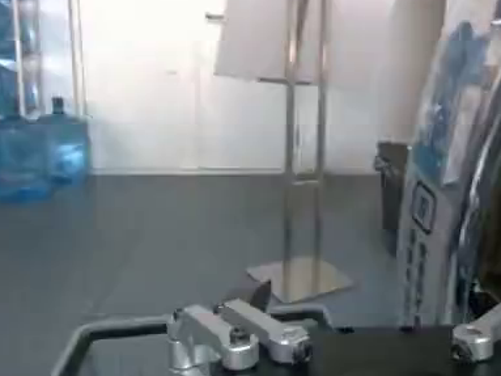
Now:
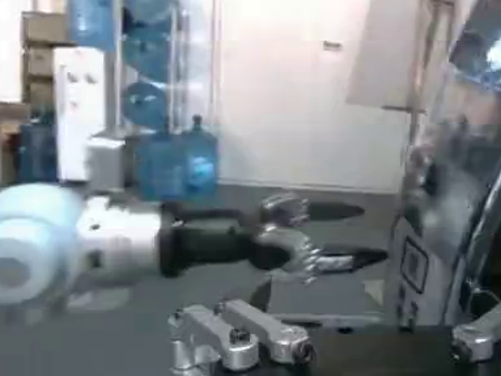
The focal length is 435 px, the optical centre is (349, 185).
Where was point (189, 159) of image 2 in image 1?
[49, 147]
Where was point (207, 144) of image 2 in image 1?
[72, 129]
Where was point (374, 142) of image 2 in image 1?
[266, 120]
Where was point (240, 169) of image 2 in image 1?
[116, 156]
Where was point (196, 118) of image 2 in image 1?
[56, 100]
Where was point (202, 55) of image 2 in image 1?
[58, 26]
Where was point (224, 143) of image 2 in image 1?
[95, 127]
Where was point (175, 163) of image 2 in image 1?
[32, 152]
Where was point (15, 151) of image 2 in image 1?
out of view
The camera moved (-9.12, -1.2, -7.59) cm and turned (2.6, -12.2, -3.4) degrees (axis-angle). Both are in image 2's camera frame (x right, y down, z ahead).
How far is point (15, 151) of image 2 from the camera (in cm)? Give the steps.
In image 1: out of view, so can't triangulate
Depth ≈ 274.8 cm
